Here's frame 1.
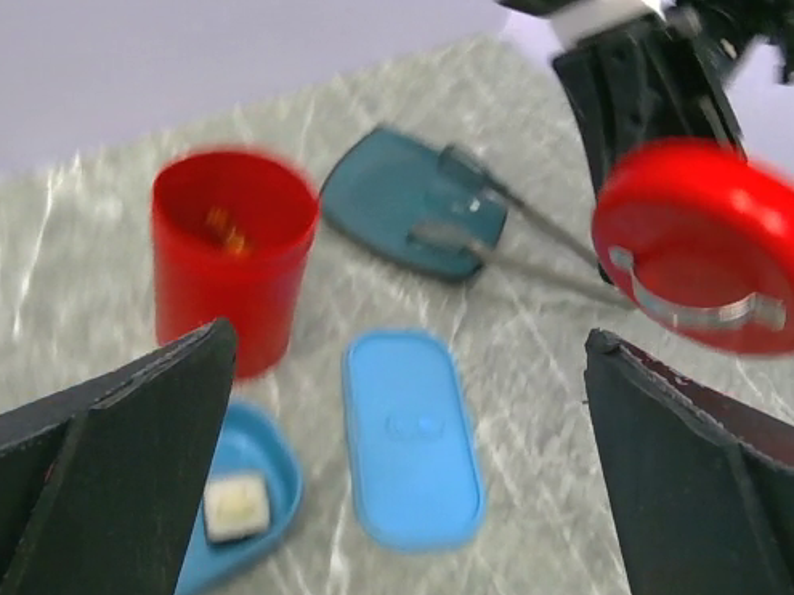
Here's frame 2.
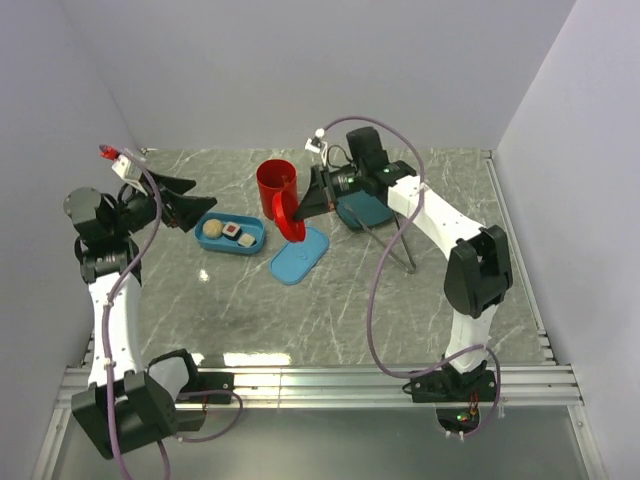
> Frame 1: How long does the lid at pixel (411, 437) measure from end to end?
About 18.5 cm
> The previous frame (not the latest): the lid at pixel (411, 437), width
About 10.4 cm
